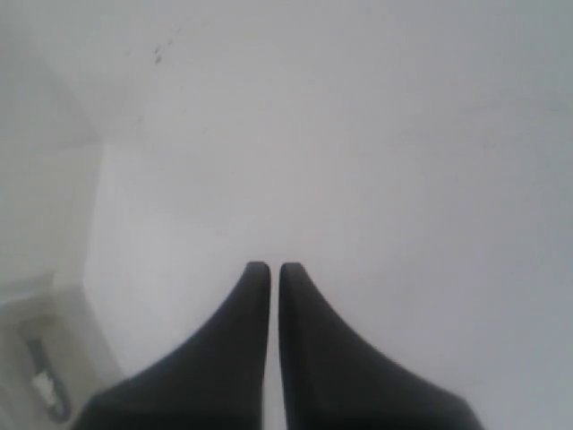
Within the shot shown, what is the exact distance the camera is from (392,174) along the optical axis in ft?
1.899

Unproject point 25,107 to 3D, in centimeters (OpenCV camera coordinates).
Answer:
(-26.9, -9.1, 46.2)

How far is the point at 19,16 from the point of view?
42.5 cm

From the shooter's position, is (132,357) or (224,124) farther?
(224,124)

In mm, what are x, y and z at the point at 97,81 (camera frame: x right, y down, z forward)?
(-196, -119, 465)

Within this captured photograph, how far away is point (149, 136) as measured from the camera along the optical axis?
0.504 meters

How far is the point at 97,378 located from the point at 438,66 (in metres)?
0.472

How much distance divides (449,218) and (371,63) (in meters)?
0.256

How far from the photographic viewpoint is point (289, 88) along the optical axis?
1.652 feet

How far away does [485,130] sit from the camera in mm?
575

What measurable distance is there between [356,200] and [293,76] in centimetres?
18.9

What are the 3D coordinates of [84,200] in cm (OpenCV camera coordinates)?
(-17.5, 0.4, 38.8)

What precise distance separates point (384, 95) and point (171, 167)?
10.60 inches

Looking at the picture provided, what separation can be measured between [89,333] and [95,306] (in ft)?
0.075

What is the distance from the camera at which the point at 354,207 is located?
0.595m

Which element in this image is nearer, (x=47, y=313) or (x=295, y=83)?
(x=47, y=313)

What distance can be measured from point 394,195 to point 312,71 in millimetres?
206

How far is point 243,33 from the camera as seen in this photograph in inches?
18.31

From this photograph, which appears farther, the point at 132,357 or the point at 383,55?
the point at 383,55

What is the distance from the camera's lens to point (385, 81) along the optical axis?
52.1cm

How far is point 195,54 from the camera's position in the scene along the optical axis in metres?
0.467
